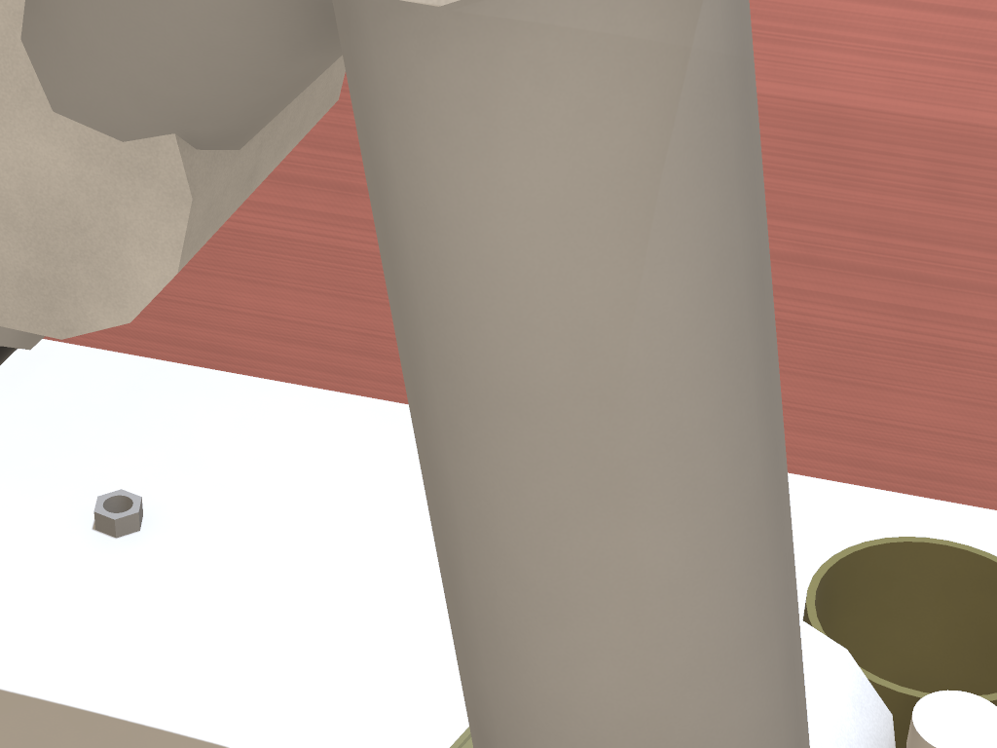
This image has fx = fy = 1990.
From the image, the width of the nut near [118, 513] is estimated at 2.0cm.
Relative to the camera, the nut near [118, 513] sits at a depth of 86.0cm.
